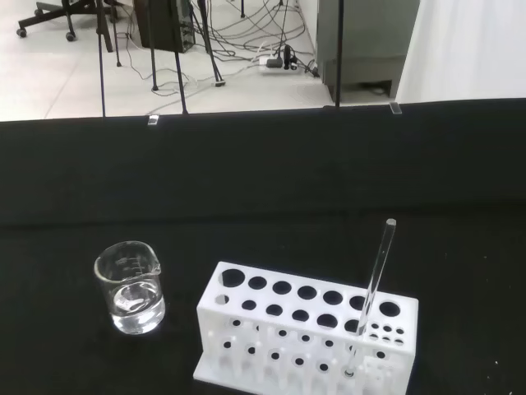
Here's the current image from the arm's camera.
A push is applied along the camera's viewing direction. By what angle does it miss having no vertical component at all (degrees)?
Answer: 39
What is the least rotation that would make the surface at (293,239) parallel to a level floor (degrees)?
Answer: 0
